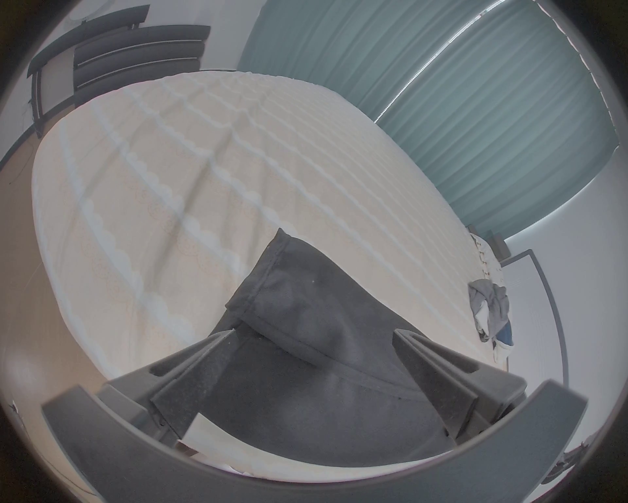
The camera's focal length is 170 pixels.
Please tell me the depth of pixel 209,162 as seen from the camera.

18.5 cm

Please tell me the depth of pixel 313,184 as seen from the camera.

27.1 cm

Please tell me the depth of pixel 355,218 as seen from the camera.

28.9 cm

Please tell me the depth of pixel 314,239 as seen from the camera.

22.3 cm

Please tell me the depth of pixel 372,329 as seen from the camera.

19.4 cm

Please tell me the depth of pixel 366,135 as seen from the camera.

60.5 cm

